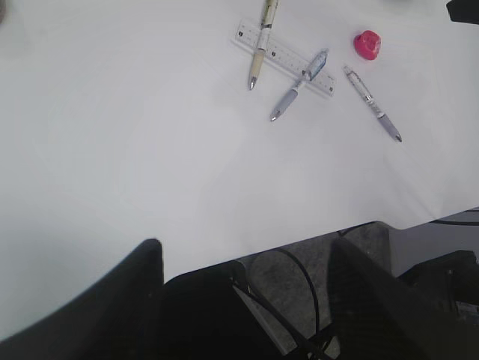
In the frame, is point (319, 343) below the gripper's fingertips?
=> yes
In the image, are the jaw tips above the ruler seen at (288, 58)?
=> no
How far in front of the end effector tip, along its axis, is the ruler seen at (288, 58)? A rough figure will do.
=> 43 cm
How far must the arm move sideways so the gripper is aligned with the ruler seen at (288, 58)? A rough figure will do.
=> 6 cm to the right
